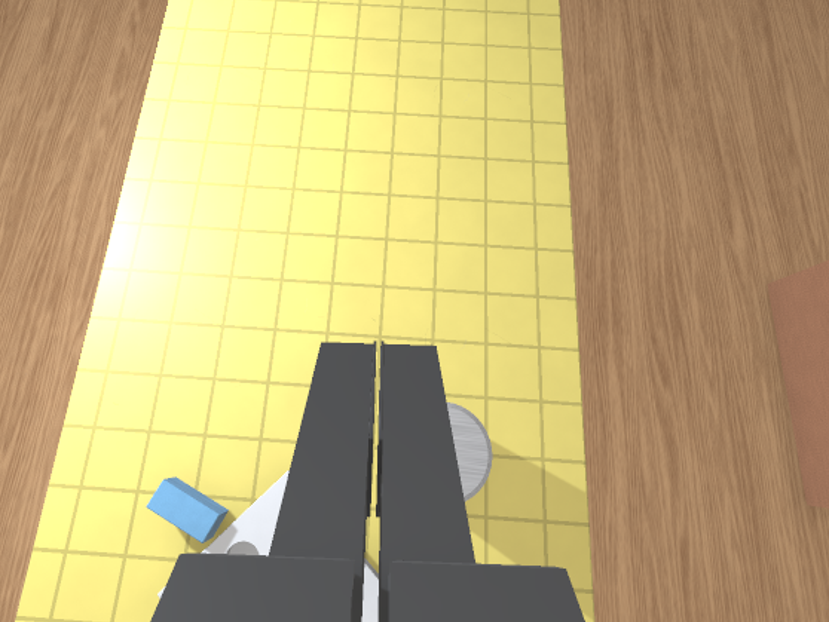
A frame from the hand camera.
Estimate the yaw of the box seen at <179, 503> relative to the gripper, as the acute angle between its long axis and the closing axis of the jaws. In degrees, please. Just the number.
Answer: 27
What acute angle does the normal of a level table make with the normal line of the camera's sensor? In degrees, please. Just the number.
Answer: 16
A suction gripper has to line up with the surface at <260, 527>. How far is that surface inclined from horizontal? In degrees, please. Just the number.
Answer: 0
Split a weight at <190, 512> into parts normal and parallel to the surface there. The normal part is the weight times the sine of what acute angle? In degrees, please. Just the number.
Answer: 90
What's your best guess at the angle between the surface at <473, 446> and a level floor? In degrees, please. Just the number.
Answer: 0
